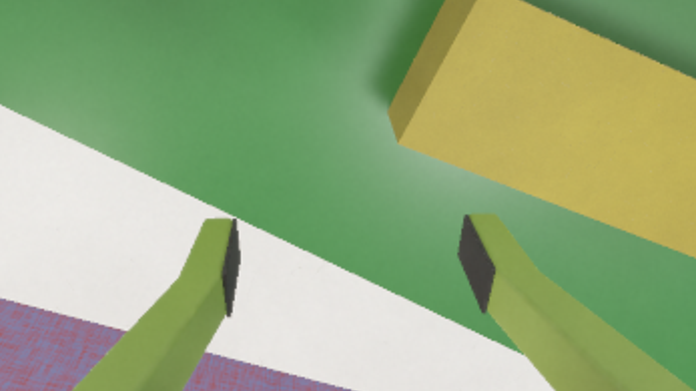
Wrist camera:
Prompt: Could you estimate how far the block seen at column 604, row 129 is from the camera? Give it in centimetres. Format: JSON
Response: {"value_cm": 17.3}

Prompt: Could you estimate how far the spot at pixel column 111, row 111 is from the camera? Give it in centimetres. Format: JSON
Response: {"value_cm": 18.8}

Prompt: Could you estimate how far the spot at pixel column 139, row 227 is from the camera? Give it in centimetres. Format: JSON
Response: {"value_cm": 22.3}

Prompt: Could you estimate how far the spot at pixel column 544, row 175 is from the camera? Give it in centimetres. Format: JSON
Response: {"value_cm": 18.2}

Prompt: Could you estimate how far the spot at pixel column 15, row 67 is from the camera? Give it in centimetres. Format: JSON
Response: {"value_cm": 17.6}

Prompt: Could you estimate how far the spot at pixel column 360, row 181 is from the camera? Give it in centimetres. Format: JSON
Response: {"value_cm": 21.3}

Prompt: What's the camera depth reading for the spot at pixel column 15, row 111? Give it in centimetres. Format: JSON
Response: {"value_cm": 18.6}

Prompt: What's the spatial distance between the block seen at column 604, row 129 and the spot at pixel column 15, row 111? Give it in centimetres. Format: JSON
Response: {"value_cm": 22.4}

